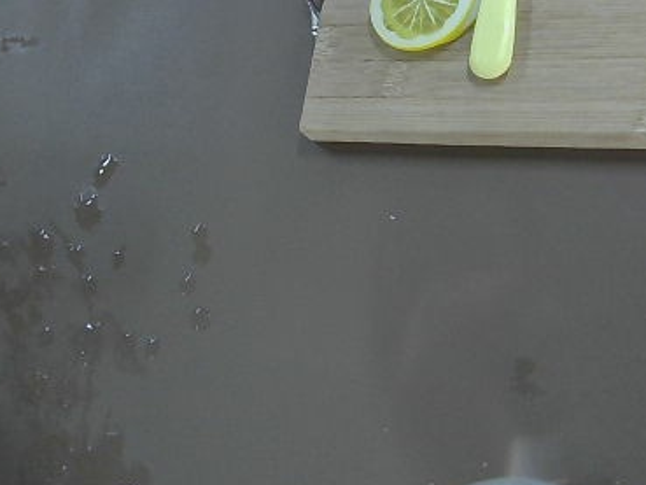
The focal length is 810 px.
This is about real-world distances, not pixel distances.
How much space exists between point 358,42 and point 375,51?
0.013 m

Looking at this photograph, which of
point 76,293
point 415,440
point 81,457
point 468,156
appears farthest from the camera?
point 76,293

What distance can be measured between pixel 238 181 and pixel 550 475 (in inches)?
9.24

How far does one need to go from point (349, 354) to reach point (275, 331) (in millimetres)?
45

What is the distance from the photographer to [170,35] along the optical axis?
0.528 meters

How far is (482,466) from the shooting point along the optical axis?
15.02 inches

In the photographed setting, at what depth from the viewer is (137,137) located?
1.696ft

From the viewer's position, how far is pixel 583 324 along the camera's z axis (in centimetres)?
37.8

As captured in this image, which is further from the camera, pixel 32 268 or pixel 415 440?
pixel 32 268

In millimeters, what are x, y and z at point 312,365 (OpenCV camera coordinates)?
(-5, 64, 429)

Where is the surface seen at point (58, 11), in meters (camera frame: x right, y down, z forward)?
(-0.187, -0.164, 0.576)

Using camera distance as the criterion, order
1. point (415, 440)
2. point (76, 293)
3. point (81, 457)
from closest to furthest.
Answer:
point (415, 440)
point (81, 457)
point (76, 293)

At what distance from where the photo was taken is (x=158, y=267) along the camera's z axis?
0.485m

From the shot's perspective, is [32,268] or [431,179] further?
[32,268]

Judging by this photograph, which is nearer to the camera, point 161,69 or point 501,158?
point 501,158

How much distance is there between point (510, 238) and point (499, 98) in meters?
0.072

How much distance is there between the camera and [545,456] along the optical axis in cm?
37.1

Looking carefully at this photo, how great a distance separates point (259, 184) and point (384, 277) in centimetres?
9.7

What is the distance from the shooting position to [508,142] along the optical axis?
0.407m

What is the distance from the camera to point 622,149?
390 millimetres

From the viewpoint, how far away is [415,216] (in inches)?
16.77

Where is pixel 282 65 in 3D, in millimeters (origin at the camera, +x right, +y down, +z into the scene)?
(-24, -107, 486)

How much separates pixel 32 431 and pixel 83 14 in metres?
0.279
